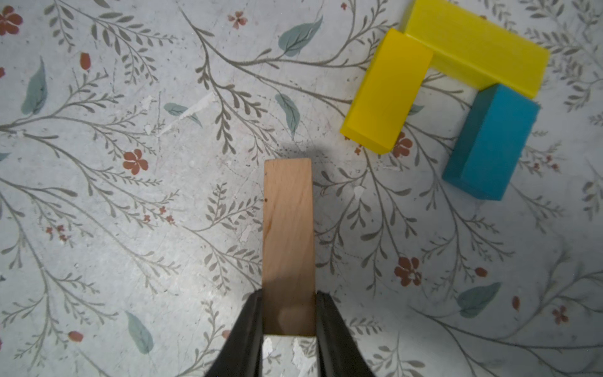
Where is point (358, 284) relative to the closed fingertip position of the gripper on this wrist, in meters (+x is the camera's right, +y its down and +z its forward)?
(0.041, 0.008, 0.038)

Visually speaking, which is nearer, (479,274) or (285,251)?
(285,251)

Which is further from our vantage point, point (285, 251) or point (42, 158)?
point (42, 158)

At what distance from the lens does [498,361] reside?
5.47 inches

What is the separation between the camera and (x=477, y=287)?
138 millimetres

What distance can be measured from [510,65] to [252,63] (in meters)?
0.16

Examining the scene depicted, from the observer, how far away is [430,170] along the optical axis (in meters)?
0.14

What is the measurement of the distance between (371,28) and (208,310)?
0.19m

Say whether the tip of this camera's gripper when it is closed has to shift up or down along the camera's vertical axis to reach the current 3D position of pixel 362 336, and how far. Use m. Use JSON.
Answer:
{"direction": "down", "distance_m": 0.038}

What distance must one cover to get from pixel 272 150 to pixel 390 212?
0.08m

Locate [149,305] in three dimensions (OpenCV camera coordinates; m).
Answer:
(-0.085, 0.067, 0.125)

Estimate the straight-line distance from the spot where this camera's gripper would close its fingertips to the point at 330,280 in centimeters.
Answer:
4.4

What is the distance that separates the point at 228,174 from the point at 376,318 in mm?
125

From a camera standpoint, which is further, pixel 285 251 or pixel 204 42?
pixel 204 42

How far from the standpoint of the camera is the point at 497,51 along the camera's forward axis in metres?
0.13

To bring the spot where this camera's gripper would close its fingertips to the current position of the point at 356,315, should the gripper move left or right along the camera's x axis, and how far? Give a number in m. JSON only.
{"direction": "right", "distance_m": 0.040}

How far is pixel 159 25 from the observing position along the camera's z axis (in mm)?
127

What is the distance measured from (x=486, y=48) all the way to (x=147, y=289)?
0.796 feet

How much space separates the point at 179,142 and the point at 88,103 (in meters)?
0.06

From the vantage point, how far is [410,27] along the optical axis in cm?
12.3

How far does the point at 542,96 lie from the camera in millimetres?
143

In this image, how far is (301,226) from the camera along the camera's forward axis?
0.10 meters

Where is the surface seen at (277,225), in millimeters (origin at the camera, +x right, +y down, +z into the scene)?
(-7, 17, 98)

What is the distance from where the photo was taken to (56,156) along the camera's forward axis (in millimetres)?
123

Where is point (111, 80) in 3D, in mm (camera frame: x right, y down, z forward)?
(-107, -58, 125)
